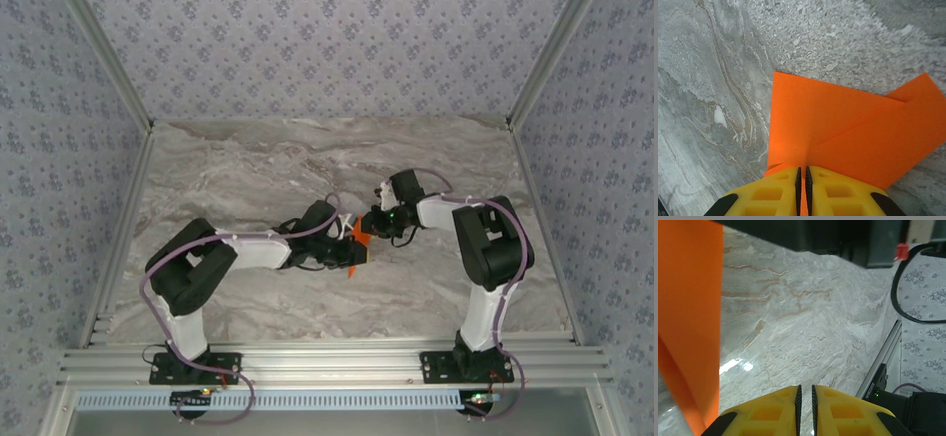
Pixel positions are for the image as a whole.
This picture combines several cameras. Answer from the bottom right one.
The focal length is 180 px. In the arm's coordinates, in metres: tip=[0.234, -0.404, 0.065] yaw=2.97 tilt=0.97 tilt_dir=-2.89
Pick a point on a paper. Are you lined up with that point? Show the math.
Paper: at (689, 310)
Spot straight below the gripper: (748, 373)
Offset right in the picture ≈ -0.036 m
Offset up in the picture ≈ 0.044 m
Picture right, in the arm's axes = (cos(yaw), sin(yaw)) = (cos(2.97), sin(2.97)) = (-0.985, 0.171)
Picture up, in the arm's axes = (-sin(yaw), cos(yaw)) = (-0.171, -0.985)
Move = offset right × picture right + offset up × picture up = -0.036 × (-0.985, 0.171) + 0.044 × (-0.171, -0.985) = (0.028, -0.049) m
Goal = tip + move = (0.234, -0.404) + (0.028, -0.049) = (0.262, -0.453) m
Length of the move = √(0.028² + (-0.049)²) = 0.056 m
Lined up (within 0.02 m)? 0.056 ≥ 0.02, so no
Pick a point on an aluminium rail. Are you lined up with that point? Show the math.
Aluminium rail: at (883, 354)
Spot straight below the gripper: (748, 373)
Offset right in the picture ≈ 0.374 m
Offset up in the picture ≈ -0.064 m, ignoring height (the point only appears above the landing spot because of the viewpoint)
Picture right, in the arm's axes = (cos(yaw), sin(yaw)) = (cos(2.97), sin(2.97)) = (-0.985, 0.171)
Picture up, in the arm's axes = (-sin(yaw), cos(yaw)) = (-0.171, -0.985)
Move = offset right × picture right + offset up × picture up = 0.374 × (-0.985, 0.171) + (-0.064) × (-0.171, -0.985) = (-0.357, 0.127) m
Goal = tip + move = (0.234, -0.404) + (-0.357, 0.127) = (-0.123, -0.277) m
Length of the move = √((-0.357)² + 0.127²) = 0.379 m
Lined up (within 0.02 m)? 0.379 ≥ 0.02, so no
